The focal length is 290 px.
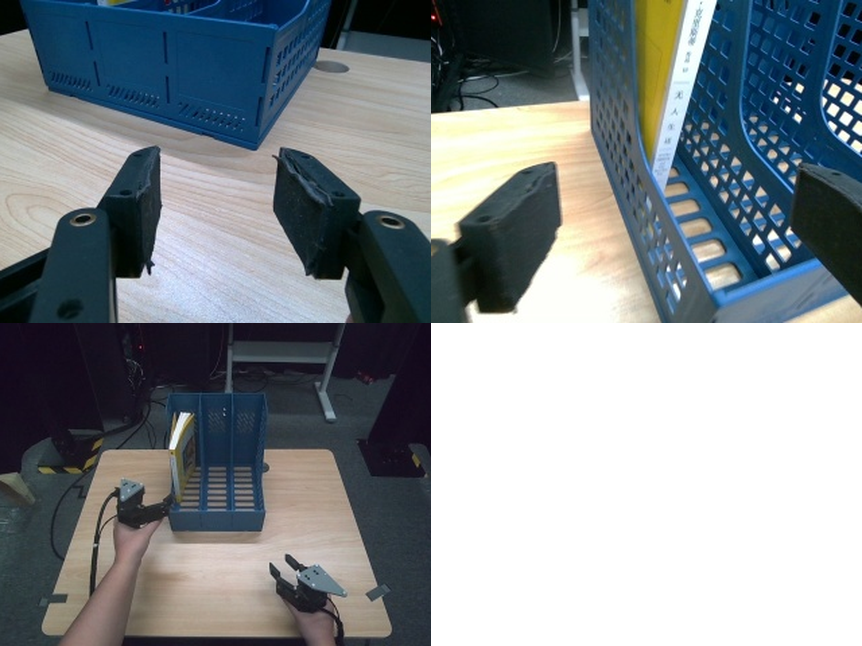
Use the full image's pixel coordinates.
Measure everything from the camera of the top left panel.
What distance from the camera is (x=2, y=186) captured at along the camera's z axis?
19.5 centimetres

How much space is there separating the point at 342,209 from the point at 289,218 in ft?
0.077

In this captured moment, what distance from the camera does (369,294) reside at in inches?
2.69

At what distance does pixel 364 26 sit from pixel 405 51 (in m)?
0.253

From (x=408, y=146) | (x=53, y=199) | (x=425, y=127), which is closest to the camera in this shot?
(x=53, y=199)

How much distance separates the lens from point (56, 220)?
6.87 inches

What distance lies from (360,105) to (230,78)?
0.563 ft

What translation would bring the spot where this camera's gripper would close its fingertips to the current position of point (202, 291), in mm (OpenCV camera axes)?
(-7, 58, 32)

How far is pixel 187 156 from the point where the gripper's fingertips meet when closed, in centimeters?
12.3

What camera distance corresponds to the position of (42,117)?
27.2 centimetres

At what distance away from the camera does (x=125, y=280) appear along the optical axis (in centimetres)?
14.6

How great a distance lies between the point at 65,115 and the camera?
0.915 feet

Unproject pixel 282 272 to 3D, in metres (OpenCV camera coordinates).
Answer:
(0.035, 0.058, 0.156)

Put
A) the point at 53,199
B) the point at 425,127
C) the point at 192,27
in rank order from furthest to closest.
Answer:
the point at 425,127 → the point at 192,27 → the point at 53,199

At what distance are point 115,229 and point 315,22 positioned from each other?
33.5cm

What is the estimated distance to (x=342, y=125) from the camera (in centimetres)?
28.2

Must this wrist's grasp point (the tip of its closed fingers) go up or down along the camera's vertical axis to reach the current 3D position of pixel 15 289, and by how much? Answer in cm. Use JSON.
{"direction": "down", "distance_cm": 2.2}

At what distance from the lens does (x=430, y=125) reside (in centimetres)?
28.9

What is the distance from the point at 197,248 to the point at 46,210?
10.1 centimetres

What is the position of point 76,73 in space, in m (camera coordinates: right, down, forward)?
(-0.142, -0.090, 0.288)

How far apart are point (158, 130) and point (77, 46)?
0.113 m

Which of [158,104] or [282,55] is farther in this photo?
[158,104]

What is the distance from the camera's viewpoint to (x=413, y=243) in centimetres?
6.3

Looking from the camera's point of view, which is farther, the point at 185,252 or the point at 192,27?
the point at 192,27

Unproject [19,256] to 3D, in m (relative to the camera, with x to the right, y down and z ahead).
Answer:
(-0.108, 0.052, 0.153)

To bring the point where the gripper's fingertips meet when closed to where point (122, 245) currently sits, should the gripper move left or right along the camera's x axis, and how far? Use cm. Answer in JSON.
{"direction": "left", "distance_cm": 2.5}

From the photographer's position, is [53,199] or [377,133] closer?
[53,199]
